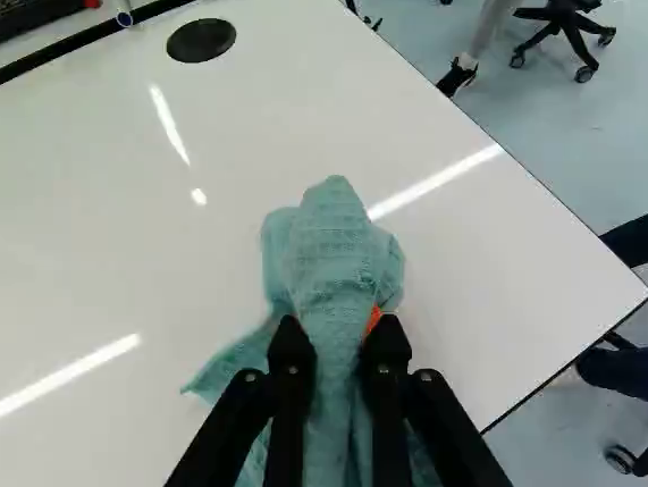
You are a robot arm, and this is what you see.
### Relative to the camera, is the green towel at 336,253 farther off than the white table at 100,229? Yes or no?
No

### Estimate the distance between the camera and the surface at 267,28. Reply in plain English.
The range from the camera to the surface at 267,28 is 14.6 inches.

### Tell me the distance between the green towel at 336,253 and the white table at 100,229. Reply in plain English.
Measured point to point, the green towel at 336,253 and the white table at 100,229 are 9.5 inches apart.

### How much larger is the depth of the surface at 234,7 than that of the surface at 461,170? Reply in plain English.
With the surface at 461,170 set to zero depth, the surface at 234,7 sits at 5.5 inches.

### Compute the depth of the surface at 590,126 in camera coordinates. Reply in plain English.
Relative to the camera, the surface at 590,126 sits at a depth of 51.0 inches.

